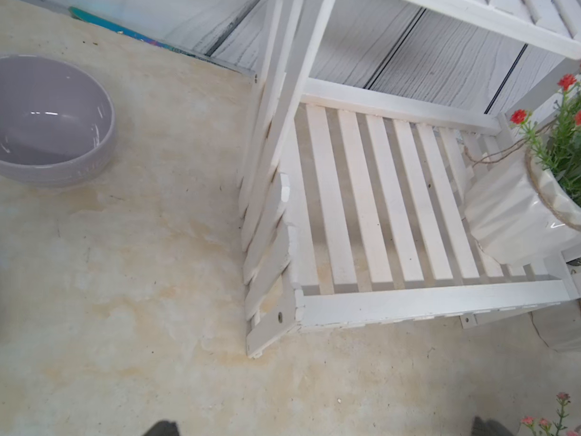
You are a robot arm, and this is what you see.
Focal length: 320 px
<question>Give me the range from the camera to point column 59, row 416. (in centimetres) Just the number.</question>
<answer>25.7</answer>
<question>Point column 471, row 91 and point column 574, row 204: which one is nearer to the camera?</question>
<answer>point column 574, row 204</answer>
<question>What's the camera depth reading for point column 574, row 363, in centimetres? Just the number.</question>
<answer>41.9</answer>
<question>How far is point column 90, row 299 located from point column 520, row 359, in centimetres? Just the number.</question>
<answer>51.7</answer>
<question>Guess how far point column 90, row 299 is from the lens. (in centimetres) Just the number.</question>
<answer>30.0</answer>
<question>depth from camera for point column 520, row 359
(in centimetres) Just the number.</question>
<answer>39.7</answer>
